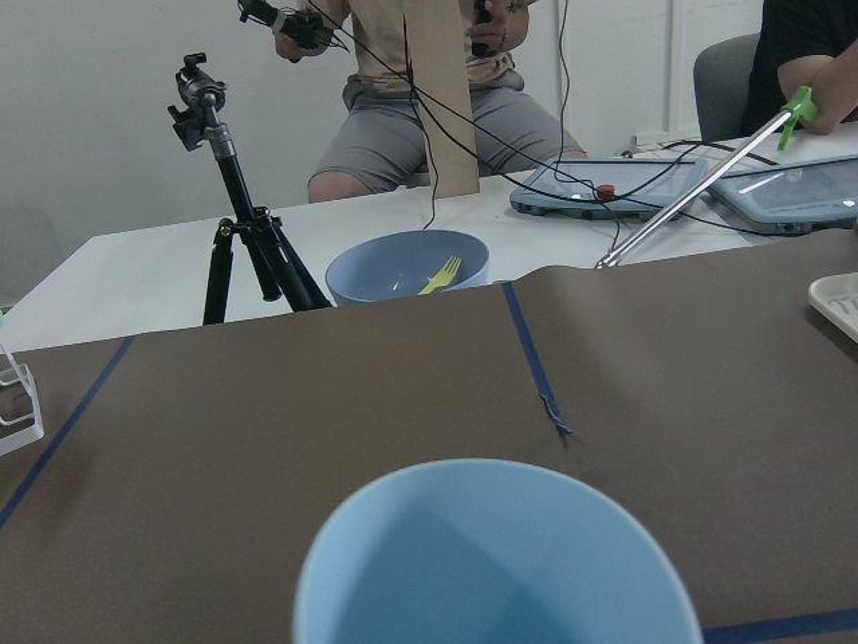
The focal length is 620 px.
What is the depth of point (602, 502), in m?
0.18
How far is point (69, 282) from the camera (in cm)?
109.9
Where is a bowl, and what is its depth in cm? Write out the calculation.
Location: (389, 267)
Opposite edges: (326, 276), (488, 251)
Apparent size = sqrt((488 - 326)^2 + (276 - 251)^2) = 164 px
True size: about 19.5 cm
Distance from the camera = focal length * true size / apparent size = 620 * 19.5 / 164 = 73.7 cm
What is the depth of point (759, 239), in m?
0.88
